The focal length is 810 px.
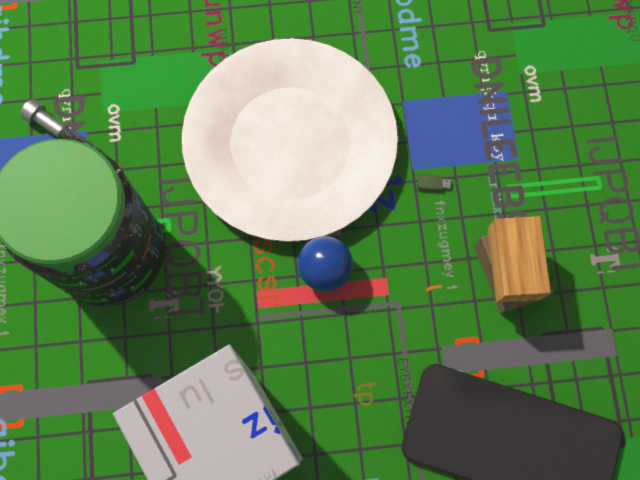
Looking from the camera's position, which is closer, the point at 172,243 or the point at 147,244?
the point at 147,244

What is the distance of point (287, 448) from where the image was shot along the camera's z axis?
41.7cm

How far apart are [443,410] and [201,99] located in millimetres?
313

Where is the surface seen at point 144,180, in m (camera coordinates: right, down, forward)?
(-0.143, -0.049, 0.666)

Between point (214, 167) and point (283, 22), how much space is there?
0.481 feet

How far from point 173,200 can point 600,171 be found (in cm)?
35.2

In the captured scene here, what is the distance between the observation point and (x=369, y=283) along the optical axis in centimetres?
64.7

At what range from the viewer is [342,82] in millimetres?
676

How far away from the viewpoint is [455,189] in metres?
0.667

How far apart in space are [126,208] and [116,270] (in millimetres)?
51

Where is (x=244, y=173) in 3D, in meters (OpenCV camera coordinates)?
(-0.062, -0.054, 0.664)

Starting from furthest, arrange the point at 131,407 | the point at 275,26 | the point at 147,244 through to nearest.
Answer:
the point at 275,26 > the point at 147,244 > the point at 131,407

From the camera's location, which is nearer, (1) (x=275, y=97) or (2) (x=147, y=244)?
(2) (x=147, y=244)

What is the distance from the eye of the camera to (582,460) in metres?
0.607

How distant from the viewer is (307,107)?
679 mm

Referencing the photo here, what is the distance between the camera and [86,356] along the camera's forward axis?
63.0 cm

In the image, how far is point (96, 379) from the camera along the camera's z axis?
0.626 meters
